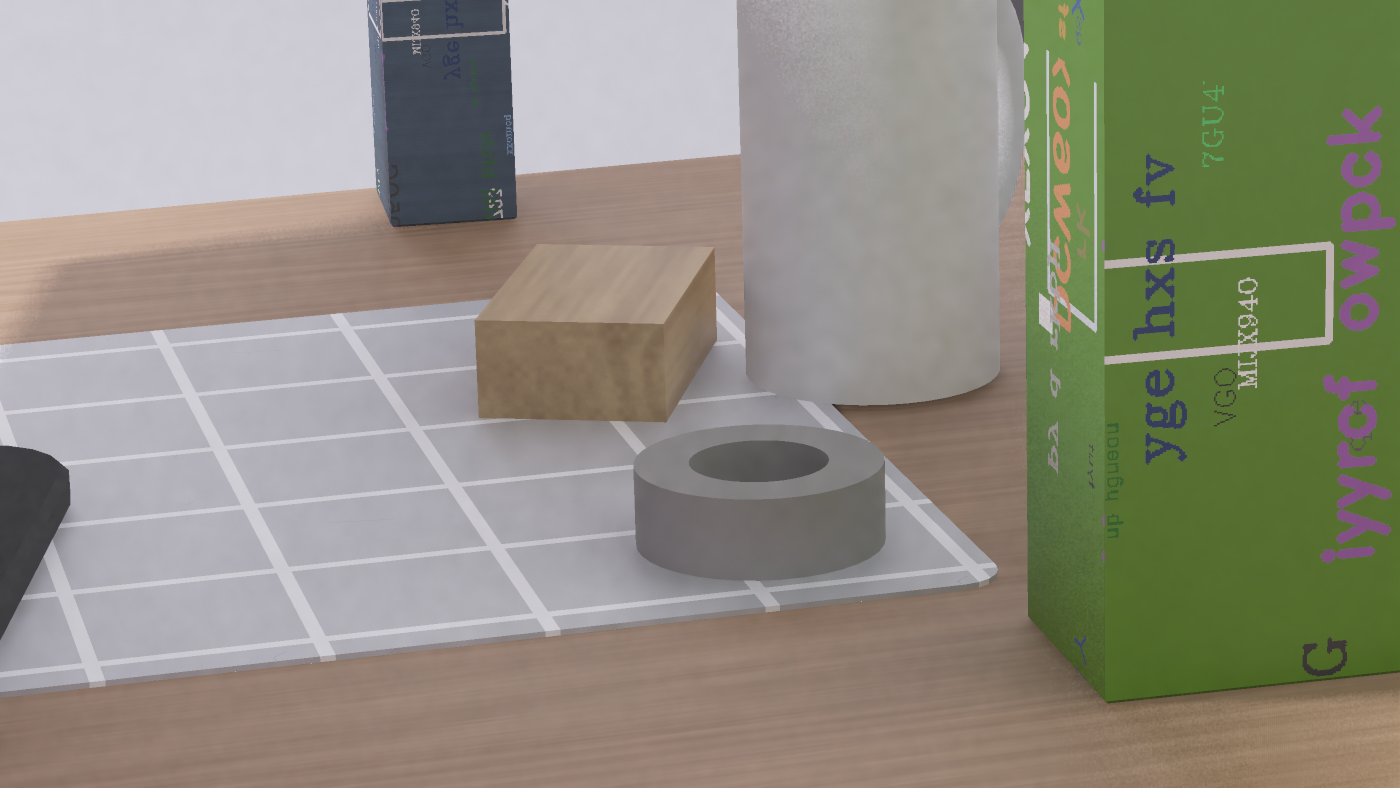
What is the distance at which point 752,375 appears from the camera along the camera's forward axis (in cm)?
112.7

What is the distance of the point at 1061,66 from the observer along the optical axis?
2.921 feet

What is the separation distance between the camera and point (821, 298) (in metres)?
1.101

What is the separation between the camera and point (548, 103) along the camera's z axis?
4904 mm

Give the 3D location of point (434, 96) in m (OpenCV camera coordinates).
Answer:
(-0.078, -0.087, 1.290)

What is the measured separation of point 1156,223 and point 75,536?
0.940 ft

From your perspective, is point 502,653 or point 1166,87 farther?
point 502,653

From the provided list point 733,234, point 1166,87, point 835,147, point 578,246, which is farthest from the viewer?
point 733,234

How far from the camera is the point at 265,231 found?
1.300m

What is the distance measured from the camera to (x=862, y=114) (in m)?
1.084

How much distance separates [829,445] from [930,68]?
0.122 meters

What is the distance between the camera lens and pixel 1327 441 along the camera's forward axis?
0.894 m

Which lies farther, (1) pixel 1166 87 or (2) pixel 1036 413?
(2) pixel 1036 413

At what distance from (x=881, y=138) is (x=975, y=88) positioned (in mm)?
29

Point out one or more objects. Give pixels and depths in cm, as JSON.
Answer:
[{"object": "block", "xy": [596, 333], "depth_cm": 109.3}]

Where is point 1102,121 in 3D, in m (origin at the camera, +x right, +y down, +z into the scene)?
(0.079, -0.054, 0.866)

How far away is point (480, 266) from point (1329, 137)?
1.384 ft

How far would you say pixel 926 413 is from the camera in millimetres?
1102
